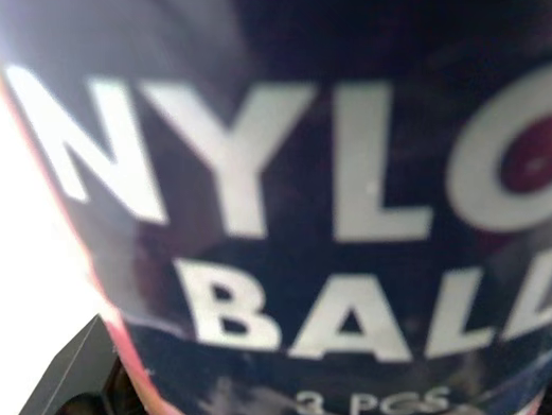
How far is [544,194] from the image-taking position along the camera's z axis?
0.04m

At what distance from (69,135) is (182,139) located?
1.3 centimetres

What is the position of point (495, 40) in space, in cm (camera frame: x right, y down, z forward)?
(1.8, -1.4, 3.3)

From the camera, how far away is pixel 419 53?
0.03 meters

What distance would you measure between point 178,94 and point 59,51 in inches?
0.47

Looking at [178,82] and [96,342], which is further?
[96,342]

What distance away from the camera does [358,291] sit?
0.145ft

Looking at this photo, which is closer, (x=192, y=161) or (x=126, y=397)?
(x=192, y=161)

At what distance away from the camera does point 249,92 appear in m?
0.04

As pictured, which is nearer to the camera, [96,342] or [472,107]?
[472,107]

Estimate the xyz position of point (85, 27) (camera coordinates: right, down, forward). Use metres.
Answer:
(-0.016, -0.015, 0.037)

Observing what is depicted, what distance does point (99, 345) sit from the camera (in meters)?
0.07

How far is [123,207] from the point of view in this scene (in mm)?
46

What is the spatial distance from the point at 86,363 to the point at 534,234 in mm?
63

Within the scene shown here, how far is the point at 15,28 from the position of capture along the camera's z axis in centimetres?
3.9

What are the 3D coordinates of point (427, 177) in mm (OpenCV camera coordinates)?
(14, -3, 38)

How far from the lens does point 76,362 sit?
0.06 m

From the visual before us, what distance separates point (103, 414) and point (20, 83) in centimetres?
4.6

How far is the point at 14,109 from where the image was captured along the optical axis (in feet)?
0.15
